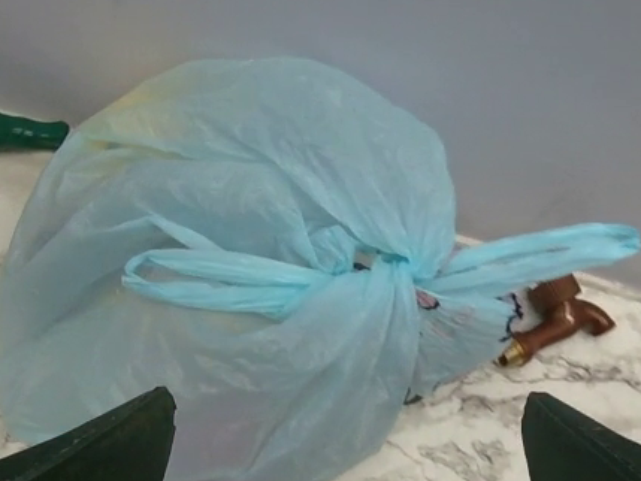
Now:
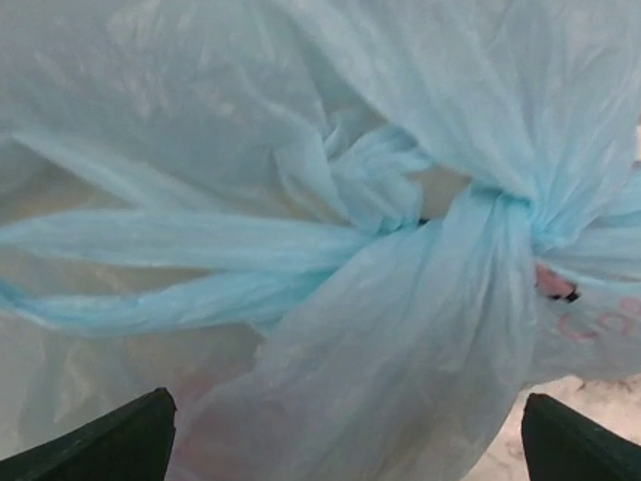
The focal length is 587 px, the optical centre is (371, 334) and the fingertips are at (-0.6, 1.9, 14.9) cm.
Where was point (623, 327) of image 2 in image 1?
[465, 320]
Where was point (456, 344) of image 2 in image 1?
[380, 328]
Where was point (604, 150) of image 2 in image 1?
[439, 233]
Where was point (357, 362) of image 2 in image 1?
[328, 335]
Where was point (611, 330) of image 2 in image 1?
[460, 324]
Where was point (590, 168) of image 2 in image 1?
[434, 241]
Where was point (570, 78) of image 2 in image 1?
[419, 201]
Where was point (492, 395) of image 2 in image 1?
[401, 362]
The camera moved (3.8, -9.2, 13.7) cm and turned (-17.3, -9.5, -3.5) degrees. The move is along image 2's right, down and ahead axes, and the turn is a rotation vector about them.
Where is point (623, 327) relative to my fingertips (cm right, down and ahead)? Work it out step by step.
In image 1: (465, 320)
Lens distortion: small
Without the rotation = (465, 320) rotated by (17.3, 9.5, 3.5) degrees = (584, 140)
Disparity in y = 140 - 327 = -187 px
Pixels from centre = 140 - 334 = -194 px
Depth = (focal length * move down - pixels from centre * move ahead) / disparity = (587 * (-9.2) - (-194) * 13.7) / (-187) = (-5400.4 - (-2657.8)) / (-187) = -2742.6 / (-187) = 14.7 cm
Right of the camera = (x - centre x) * depth / focal length = (623 - 371) * 14.7 / 587 = 6.3 cm
Down from the camera = (y - centre y) * depth / focal length = (327 - 334) * 14.7 / 587 = -0.2 cm
Offset = (right, down, depth) - fingertips = (6.3, -0.2, 14.7) - (-0.6, 1.9, 14.9) = (6.9, -2.1, -0.2) cm
Between the fingers? no
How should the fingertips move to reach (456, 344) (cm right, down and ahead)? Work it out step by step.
In image 1: (380, 328)
Lens distortion: small
Without the rotation = (380, 328) rotated by (17.3, 9.5, 3.5) degrees = (488, 146)
Disparity in y = 146 - 344 = -198 px
Pixels from centre = 146 - 334 = -188 px
Depth = (focal length * move down - pixels from centre * move ahead) / disparity = (587 * (-9.2) - (-188) * 13.7) / (-198) = (-5400.4 - (-2575.6)) / (-198) = -2824.8 / (-198) = 14.3 cm
Right of the camera = (x - centre x) * depth / focal length = (456 - 371) * 14.3 / 587 = 2.1 cm
Down from the camera = (y - centre y) * depth / focal length = (344 - 334) * 14.3 / 587 = 0.2 cm
Offset = (right, down, depth) - fingertips = (2.1, 0.2, 14.3) - (-0.6, 1.9, 14.9) = (2.7, -1.7, -0.6) cm
Between the fingers? maybe
